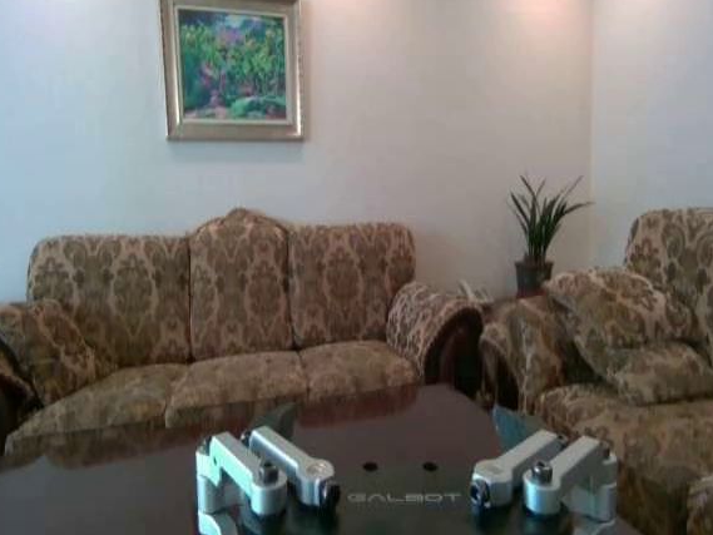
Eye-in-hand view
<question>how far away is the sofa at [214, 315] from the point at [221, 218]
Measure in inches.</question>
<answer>Looks like 17.9 in.</answer>
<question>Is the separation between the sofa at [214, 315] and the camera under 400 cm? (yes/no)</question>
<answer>yes</answer>
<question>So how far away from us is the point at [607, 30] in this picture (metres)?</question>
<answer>Somewhere near 2.952 m.</answer>
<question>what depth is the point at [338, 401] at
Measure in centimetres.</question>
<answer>Roughly 139.1 cm.</answer>
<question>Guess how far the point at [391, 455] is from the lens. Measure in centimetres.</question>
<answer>Roughly 105.1 cm from the viewpoint.</answer>
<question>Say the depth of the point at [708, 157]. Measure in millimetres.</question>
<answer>Its depth is about 2297 mm.</answer>
